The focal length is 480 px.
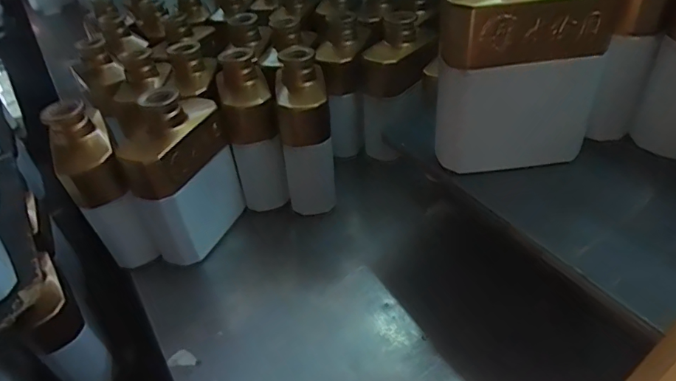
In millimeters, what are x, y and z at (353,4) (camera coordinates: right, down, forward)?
(20, -251, 651)

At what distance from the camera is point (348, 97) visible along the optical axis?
0.56 m

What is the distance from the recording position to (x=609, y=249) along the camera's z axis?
12.61 inches

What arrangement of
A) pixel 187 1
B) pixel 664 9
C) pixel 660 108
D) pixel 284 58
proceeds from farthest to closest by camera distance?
pixel 187 1 → pixel 284 58 → pixel 660 108 → pixel 664 9

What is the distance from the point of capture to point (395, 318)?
0.44 meters

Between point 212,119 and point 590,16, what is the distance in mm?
316

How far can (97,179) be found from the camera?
43.2cm

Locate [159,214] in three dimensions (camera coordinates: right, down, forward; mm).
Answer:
(-167, 23, 453)

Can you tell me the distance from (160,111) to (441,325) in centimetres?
30.8

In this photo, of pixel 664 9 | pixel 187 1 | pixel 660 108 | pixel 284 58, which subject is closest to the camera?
pixel 664 9

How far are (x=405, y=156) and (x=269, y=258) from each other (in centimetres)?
20.8

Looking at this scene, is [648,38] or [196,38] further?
[196,38]

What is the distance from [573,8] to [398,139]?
0.977 feet

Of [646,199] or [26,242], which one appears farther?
[26,242]

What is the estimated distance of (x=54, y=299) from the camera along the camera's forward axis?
47.1cm

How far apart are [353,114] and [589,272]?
334mm

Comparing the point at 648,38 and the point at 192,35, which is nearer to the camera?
the point at 648,38

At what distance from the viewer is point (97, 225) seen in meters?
0.46

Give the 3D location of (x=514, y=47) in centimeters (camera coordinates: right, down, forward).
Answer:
(11.6, -9.4, 31.6)

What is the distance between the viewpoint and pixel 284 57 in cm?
45.8

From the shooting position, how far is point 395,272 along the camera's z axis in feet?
1.57

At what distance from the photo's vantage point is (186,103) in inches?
17.72

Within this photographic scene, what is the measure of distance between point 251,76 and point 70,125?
0.17m
